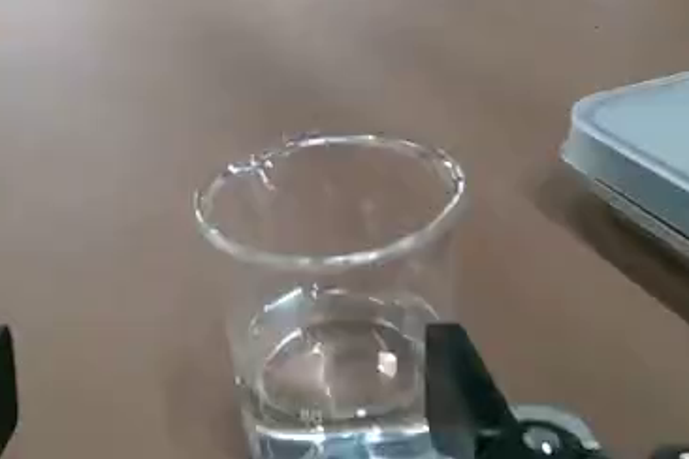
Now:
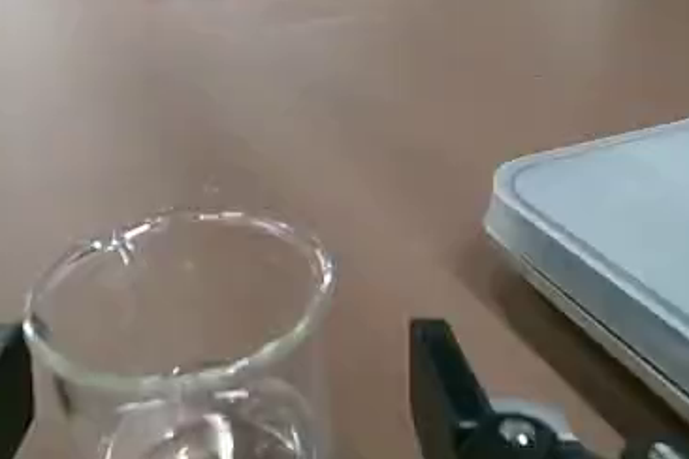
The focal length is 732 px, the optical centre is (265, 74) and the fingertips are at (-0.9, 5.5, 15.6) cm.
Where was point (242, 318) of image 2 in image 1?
[371, 220]
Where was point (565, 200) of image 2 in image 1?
[645, 128]
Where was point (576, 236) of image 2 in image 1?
[660, 158]
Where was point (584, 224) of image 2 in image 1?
[666, 148]
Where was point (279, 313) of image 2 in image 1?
[405, 219]
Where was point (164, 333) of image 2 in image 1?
[304, 236]
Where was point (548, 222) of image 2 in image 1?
[631, 147]
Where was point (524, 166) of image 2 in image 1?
[602, 100]
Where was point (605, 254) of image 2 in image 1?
out of view
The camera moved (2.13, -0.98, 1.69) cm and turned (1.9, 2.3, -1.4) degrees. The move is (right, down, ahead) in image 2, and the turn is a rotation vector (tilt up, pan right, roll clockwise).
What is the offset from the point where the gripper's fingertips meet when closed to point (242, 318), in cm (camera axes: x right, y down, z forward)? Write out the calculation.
Same point in image 1: (371, 220)
Lens distortion: small
With the camera's turn undone = (371, 220) rotated by (-1.9, -2.3, 1.4) degrees = (338, 247)
Shift in x = 338 - 242 = 96 px
Pixels from centre = 338 - 265 = 73 px
Depth = (focal length * move right - pixels from centre * move ahead) / shift = (732 * 2.13 - 73 * 1.69) / 96 = (1559.16 - 123.37) / 96 = 1435.79 / 96 = 15.0 cm
Right of the camera = (x - centre x) * depth / focal length = (242 - 265) * 15.0 / 732 = -0.5 cm
Down from the camera = (y - centre y) * depth / focal length = (318 - 74) * 15.0 / 732 = 5.0 cm
Offset = (right, down, depth) - fingertips = (-0.5, 5.0, 15.0) - (-0.9, 5.5, 15.6) = (0.4, -0.5, -0.6) cm
Between the fingers? yes
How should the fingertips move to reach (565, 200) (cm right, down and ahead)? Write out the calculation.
Same point in image 1: (645, 128)
Lens distortion: small
With the camera's turn undone = (645, 128) rotated by (-1.9, -2.3, 1.4) degrees = (608, 160)
Shift in x = 608 - 565 = 43 px
Pixels from centre = 608 - 265 = 343 px
Depth = (focal length * move right - pixels from centre * move ahead) / shift = (732 * 2.13 - 343 * 1.69) / 43 = (1559.16 - 579.67) / 43 = 979.49 / 43 = 22.8 cm
Right of the camera = (x - centre x) * depth / focal length = (565 - 265) * 22.8 / 732 = 9.3 cm
Down from the camera = (y - centre y) * depth / focal length = (200 - 74) * 22.8 / 732 = 3.9 cm
Offset = (right, down, depth) - fingertips = (9.3, 3.9, 22.8) - (-0.9, 5.5, 15.6) = (10.2, -1.6, 7.2) cm
Between the fingers? no
